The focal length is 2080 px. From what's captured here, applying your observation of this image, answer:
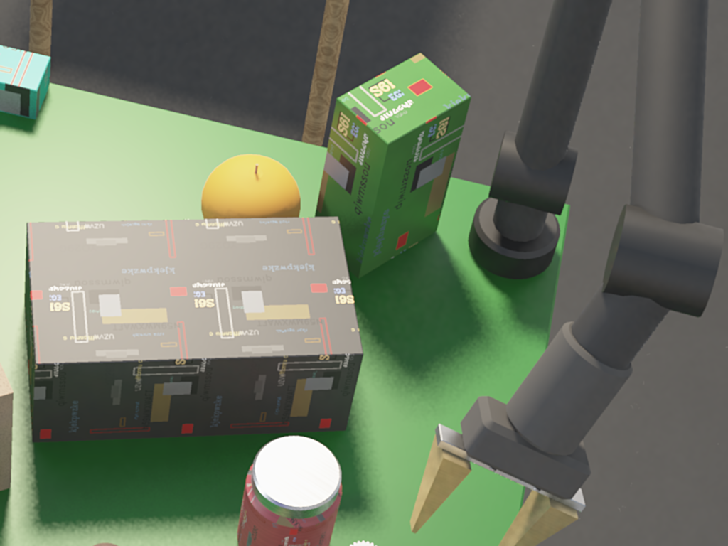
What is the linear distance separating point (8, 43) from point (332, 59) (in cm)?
47.3

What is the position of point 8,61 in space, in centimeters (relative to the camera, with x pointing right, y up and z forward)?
(-30.7, 18.2, 179.1)

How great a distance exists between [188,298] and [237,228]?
8.2 cm

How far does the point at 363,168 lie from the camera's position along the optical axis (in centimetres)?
165.5

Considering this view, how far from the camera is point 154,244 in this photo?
62.97 inches

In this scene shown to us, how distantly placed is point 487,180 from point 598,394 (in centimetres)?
148.5

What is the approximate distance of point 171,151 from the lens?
5.909 ft

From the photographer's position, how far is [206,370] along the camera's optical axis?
154.7cm

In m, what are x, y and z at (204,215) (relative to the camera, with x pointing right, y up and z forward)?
(-0.131, 0.047, 1.710)

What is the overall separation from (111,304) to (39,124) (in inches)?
11.84

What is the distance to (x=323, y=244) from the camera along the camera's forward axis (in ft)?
5.330

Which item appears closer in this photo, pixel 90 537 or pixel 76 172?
pixel 90 537

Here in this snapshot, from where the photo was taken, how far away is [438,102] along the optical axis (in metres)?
1.651

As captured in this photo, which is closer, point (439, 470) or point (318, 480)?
point (439, 470)

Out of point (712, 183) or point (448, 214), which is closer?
point (448, 214)

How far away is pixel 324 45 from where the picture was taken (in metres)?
2.624

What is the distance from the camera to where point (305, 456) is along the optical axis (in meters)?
1.499
